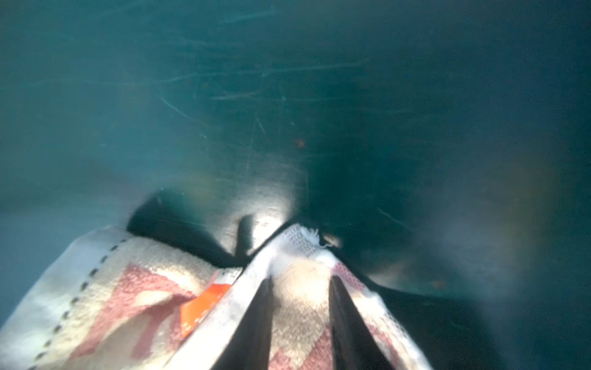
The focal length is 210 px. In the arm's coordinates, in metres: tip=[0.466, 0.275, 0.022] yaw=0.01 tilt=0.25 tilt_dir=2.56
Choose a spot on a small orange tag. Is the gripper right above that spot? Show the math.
Small orange tag: at (195, 309)
Spot straight below the gripper: (294, 292)
Gap right in the picture ≈ -0.042 m
Gap up in the picture ≈ -0.006 m
Picture right, in the arm's axes = (cos(yaw), sin(yaw)) = (cos(0.01), sin(0.01)) = (1.000, 0.010)
Picture up, in the arm's axes = (-sin(yaw), cos(yaw)) = (-0.010, 1.000)
Move = gap right × picture right + gap up × picture up = -0.042 × (1.000, 0.010) + (-0.006) × (-0.010, 1.000) = (-0.042, -0.006) m
Goal = tip + move = (0.466, 0.275) + (-0.042, -0.006) = (0.424, 0.269) m
Distance to move = √((-0.042)² + (-0.006)²) = 0.042 m
Lined up (within 0.02 m)? 0.042 ≥ 0.02, so no
